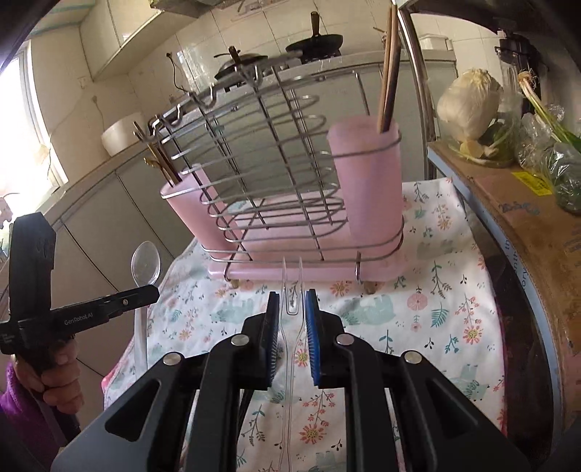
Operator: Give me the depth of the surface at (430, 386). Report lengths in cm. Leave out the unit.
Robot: 5.3
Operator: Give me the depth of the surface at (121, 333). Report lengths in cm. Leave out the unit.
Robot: 67.0
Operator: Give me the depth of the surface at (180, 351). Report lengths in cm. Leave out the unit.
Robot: 24.8
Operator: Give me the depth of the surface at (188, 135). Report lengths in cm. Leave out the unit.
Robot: 98.3
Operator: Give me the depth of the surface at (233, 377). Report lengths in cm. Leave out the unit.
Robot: 6.2
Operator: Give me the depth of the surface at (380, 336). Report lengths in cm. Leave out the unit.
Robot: 19.0
